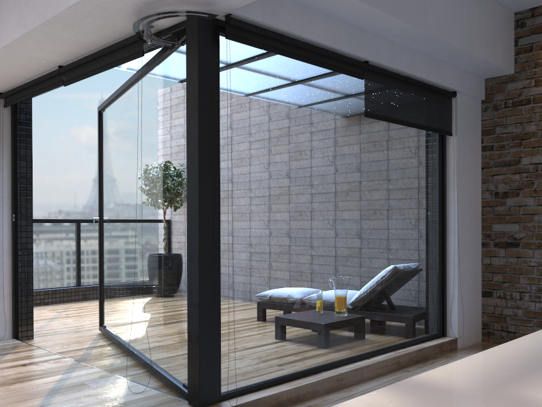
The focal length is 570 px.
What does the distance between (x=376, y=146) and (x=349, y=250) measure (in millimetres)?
814

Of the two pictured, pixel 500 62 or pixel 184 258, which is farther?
pixel 500 62

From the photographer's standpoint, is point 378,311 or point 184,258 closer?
point 184,258

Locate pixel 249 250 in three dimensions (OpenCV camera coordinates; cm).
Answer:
(-12, 27, 323)

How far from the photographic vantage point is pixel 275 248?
3.37m

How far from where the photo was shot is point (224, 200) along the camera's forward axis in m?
3.10

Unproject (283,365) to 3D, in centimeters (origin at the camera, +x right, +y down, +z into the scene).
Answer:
(8, 98, 339)

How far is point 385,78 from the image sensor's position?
407cm

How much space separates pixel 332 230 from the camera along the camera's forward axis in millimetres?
3764

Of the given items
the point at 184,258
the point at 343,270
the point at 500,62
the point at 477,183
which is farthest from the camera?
the point at 477,183

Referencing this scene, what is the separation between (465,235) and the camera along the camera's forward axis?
483 centimetres

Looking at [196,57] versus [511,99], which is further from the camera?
[511,99]

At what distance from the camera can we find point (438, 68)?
4483 mm

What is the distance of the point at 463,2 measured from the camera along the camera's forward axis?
4242 mm

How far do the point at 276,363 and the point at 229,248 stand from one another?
789 millimetres

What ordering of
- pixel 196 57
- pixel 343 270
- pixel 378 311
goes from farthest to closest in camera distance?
pixel 378 311 → pixel 343 270 → pixel 196 57

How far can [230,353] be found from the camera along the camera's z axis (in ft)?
10.2

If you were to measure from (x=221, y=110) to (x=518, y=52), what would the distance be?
306 cm

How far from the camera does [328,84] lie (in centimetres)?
377

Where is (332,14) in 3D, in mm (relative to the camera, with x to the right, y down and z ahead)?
(379, -1153, 3513)

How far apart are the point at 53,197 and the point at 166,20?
133 feet

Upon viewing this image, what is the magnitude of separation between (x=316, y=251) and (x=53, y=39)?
205 cm

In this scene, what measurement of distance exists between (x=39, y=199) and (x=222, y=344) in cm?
4068
